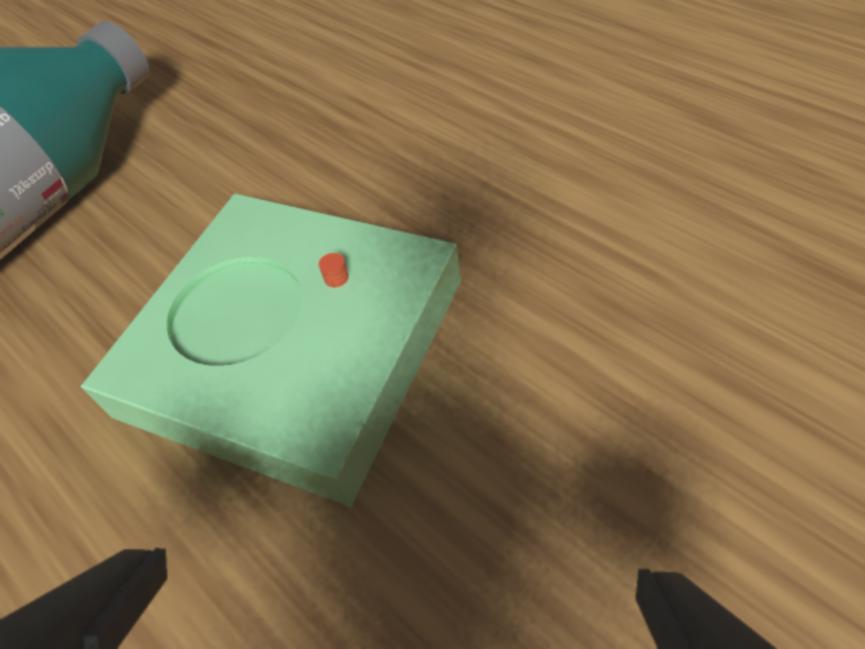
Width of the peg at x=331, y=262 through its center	0.009 m
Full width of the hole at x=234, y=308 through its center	0.048 m
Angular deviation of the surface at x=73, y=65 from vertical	41°
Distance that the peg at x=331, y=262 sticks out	0.008 m
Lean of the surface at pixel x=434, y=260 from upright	90°
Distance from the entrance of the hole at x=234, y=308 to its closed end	0.005 m
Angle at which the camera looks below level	53°
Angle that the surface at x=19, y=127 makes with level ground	60°
